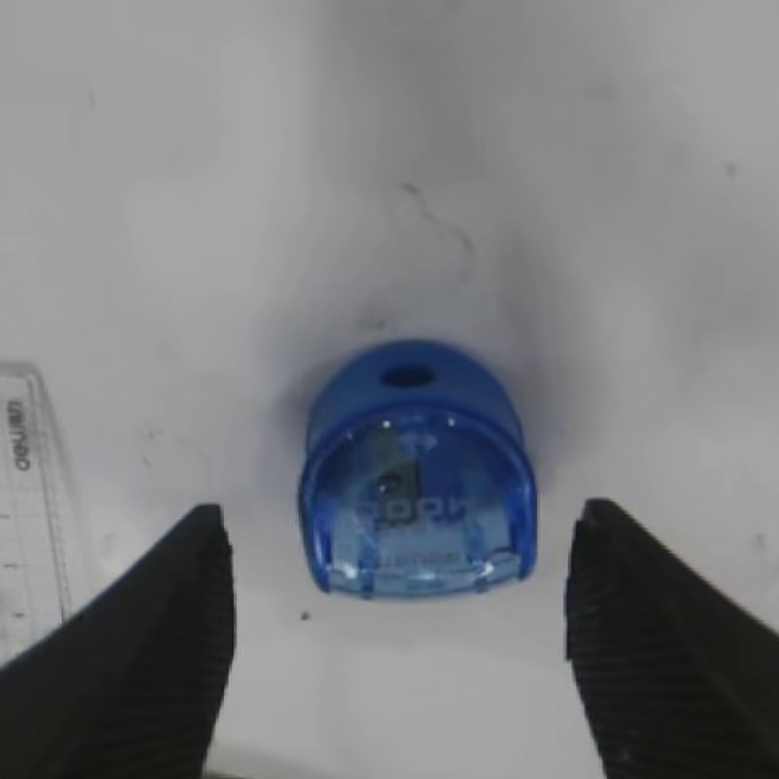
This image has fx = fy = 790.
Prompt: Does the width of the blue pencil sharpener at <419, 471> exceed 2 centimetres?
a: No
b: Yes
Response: b

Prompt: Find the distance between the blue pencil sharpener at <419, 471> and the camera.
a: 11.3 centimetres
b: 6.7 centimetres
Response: a

